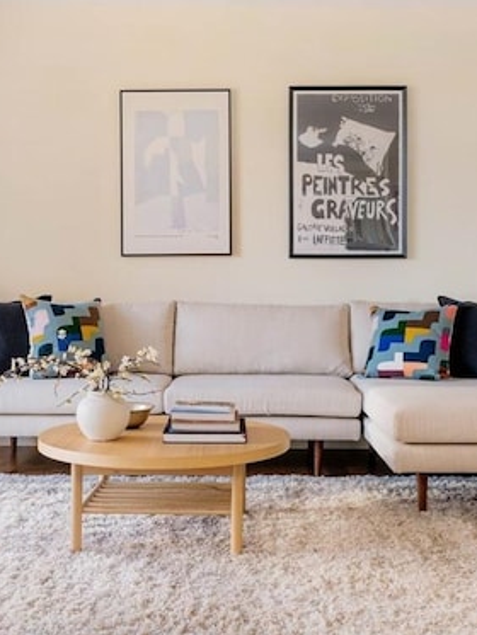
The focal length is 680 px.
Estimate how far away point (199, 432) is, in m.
2.383
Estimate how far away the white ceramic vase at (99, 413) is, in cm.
238.1
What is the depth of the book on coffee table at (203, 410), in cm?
248.0
